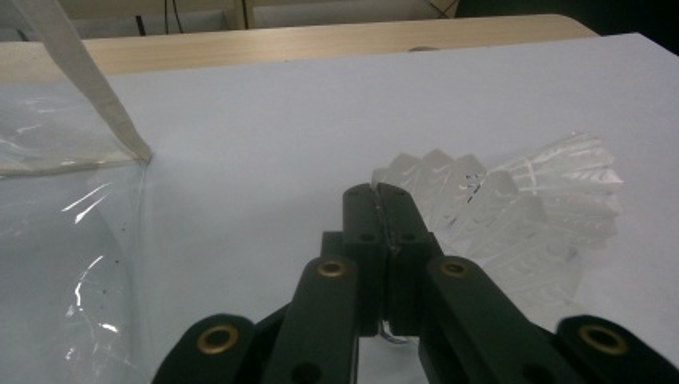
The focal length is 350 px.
Compute the depth of the surface at column 330, row 276 in camera coordinates. Answer: 72 millimetres
how far away is the translucent feathers @ column 447, row 192 from the camera in this shot Answer: 169 millimetres
How far are the translucent feathers @ column 447, row 192 and the surface at column 484, row 255 from each other? Answer: 35 millimetres
